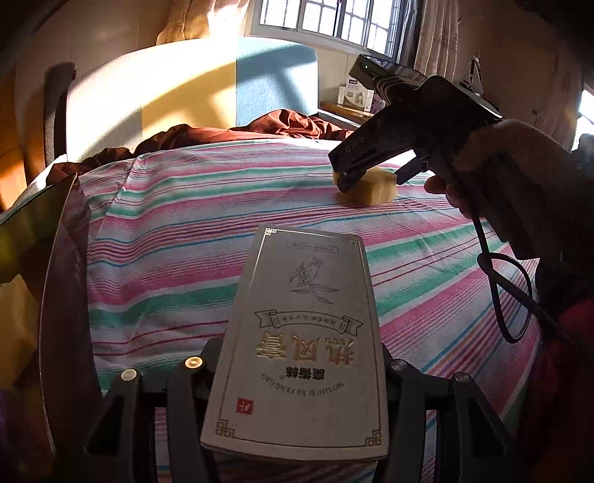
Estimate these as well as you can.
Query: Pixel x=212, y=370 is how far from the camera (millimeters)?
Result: 73 millimeters
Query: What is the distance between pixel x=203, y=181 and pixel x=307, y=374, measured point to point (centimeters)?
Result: 24.7 centimeters
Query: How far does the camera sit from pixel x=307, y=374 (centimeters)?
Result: 6.4 centimeters
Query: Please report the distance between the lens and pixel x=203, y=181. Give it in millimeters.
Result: 242 millimeters
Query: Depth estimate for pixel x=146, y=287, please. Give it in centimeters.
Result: 12.9 centimeters
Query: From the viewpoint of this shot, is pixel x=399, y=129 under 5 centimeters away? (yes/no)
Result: no
